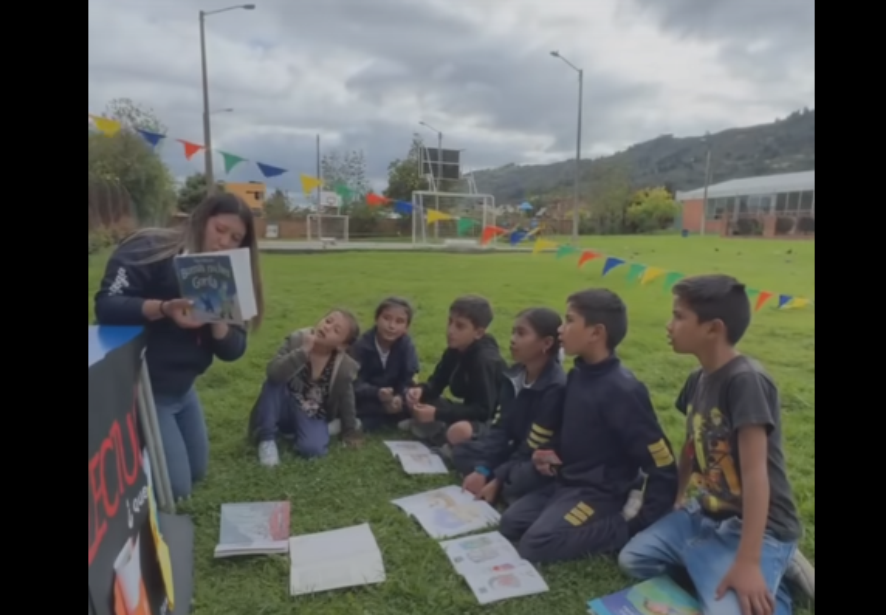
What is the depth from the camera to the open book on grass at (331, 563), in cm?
204.9
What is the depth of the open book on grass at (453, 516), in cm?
235.2
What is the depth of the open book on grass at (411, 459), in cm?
278.3
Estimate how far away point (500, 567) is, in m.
2.006
